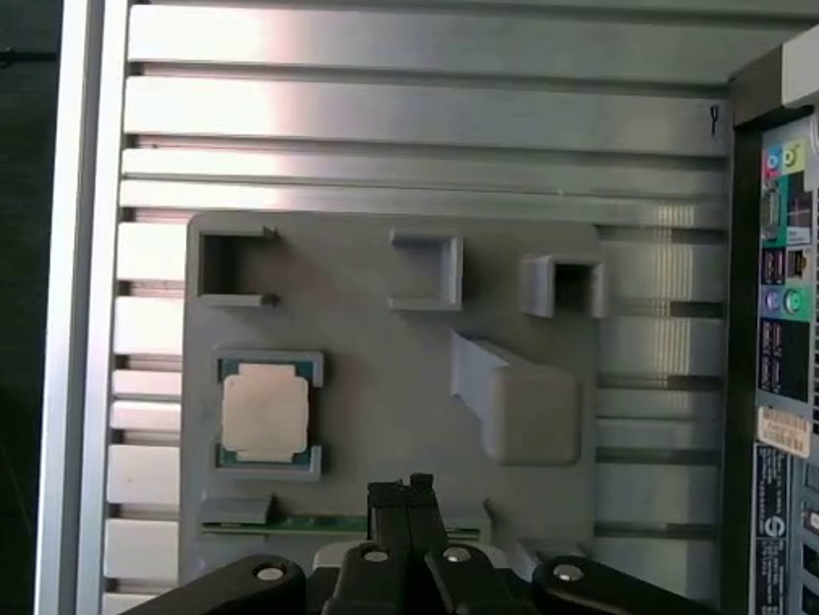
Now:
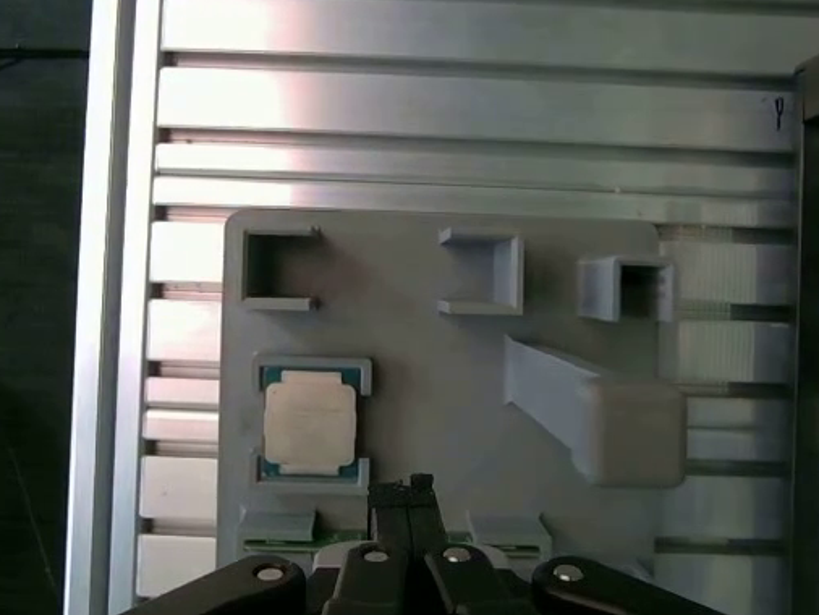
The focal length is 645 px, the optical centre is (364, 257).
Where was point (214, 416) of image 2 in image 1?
[177, 407]
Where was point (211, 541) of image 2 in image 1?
[173, 525]
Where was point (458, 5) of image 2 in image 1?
[409, 17]
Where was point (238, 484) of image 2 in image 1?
[198, 471]
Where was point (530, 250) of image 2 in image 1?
[474, 249]
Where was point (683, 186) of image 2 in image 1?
[623, 189]
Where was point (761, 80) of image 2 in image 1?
[698, 88]
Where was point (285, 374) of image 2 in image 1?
[242, 367]
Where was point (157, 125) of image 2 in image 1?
[125, 131]
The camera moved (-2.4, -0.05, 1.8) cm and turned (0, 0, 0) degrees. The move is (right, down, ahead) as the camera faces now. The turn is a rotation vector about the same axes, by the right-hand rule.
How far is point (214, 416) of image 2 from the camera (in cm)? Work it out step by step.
In image 1: (177, 407)
Lens distortion: small
With the camera's turn undone = (177, 407) rotated by (0, 0, 0) degrees = (177, 407)
Shift in x = 177 - 214 = -37 px
Pixels from centre = 177 - 364 = -187 px
Depth = (focal length · move right - pixels from centre · move ahead) / shift = (645 · (-2.4) - (-187) · 1.8) / (-37) = (-1548 - (-336.6)) / (-37) = -1211.4 / (-37) = 32.7 cm
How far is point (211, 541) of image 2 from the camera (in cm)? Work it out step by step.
In image 1: (173, 525)
Lens distortion: small
With the camera's turn undone = (173, 525) rotated by (0, 0, 0) degrees = (173, 525)
Shift in x = 173 - 211 = -38 px
Pixels from centre = 173 - 364 = -191 px
Depth = (focal length · move right - pixels from centre · move ahead) / shift = (645 · (-2.4) - (-191) · 1.8) / (-38) = (-1548 - (-343.8)) / (-38) = -1204.2 / (-38) = 31.7 cm
